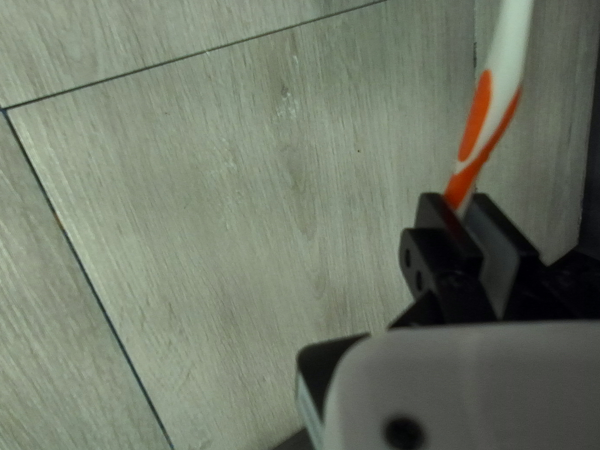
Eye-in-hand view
Check whether the distance from the camera to the spot at column 437, row 334 exceeds 0.065 metres.
[1] Yes
[2] No
Answer:
1
Check whether the distance from the camera to the white brush at column 505, row 63 exceeds 0.3 metres.
[1] Yes
[2] No
Answer:
2
Check whether the distance from the camera to the spot at column 518, row 238 exceeds 0.17 metres.
[1] No
[2] Yes
Answer:
1
Check whether the distance from the camera to the spot at column 58, row 211 exceeds 0.41 metres.
[1] Yes
[2] No
Answer:
2
Check whether the distance from the camera to the spot at column 27, row 246 exceeds 0.1 metres.
[1] Yes
[2] No
Answer:
1
Check whether the distance from the camera to the spot at column 262, row 275 exceeds 0.6 metres.
[1] No
[2] Yes
Answer:
1
depth from camera for the spot at column 13, row 185
[1] 0.425 metres
[2] 0.210 metres
Answer:
2
Give an estimate of the distance between the white brush at column 505, row 63 and the spot at column 13, row 185.
[1] 0.099 metres
[2] 0.213 metres
[3] 0.455 metres
[4] 0.973 metres
Answer:
2
